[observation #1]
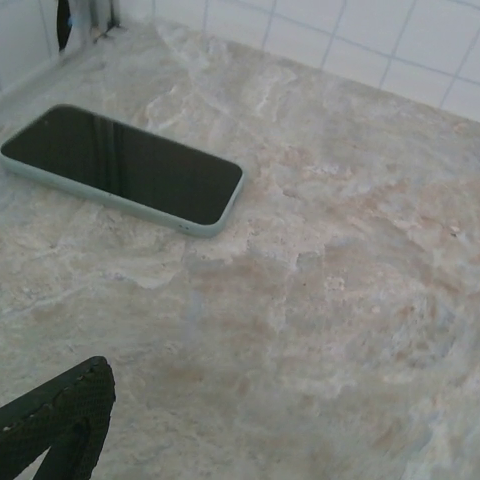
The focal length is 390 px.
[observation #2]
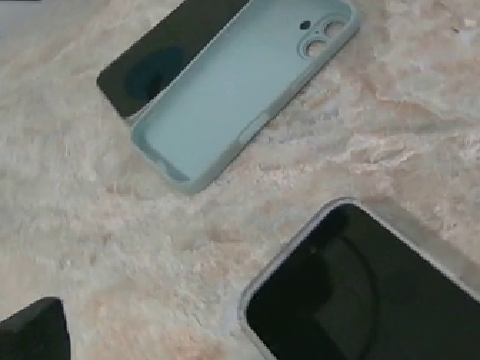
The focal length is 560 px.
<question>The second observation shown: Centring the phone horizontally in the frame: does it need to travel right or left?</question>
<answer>right</answer>
